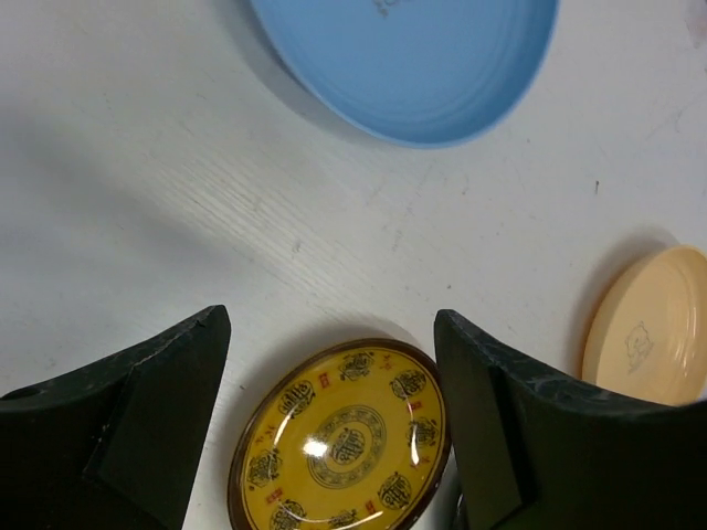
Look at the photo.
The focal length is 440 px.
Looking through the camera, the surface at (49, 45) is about 0.172 metres away.
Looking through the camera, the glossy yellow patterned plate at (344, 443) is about 0.266 metres away.
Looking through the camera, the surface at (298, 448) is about 0.252 metres away.
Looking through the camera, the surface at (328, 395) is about 0.254 metres away.
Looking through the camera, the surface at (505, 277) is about 0.314 metres away.
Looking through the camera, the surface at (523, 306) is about 0.328 metres away.
